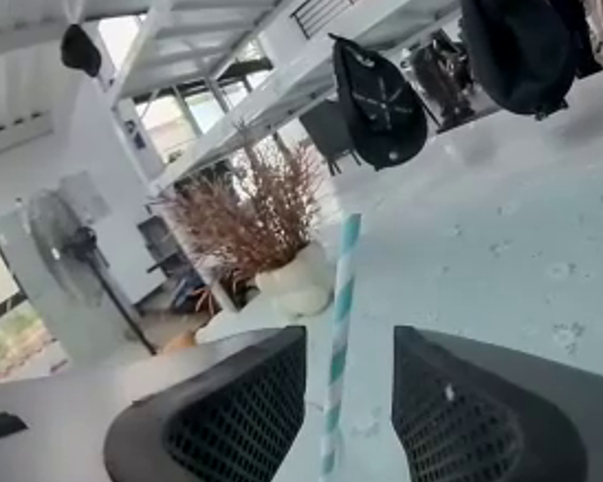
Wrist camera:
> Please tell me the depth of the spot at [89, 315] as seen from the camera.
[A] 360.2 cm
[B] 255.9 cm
A
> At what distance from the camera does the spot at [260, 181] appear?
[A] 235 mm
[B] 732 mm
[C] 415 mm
C
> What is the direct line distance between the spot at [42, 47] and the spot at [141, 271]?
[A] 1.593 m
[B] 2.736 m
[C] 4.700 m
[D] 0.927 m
B
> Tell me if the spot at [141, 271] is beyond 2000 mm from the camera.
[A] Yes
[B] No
A
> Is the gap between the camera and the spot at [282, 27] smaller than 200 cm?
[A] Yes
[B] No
B
